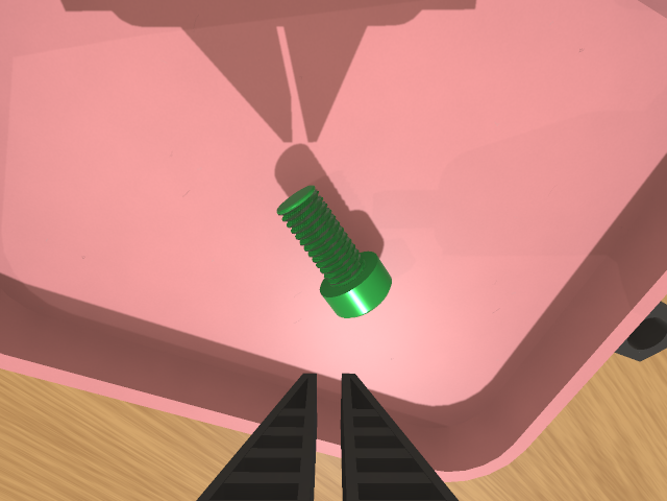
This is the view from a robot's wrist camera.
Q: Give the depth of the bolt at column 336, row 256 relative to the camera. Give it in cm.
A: 12.1
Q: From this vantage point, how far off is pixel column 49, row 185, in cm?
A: 12.7
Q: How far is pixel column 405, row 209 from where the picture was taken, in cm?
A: 13.5
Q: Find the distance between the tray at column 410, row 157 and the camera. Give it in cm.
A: 12.7
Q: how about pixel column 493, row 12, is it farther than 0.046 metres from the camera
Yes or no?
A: Yes
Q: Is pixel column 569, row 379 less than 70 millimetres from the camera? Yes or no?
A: No
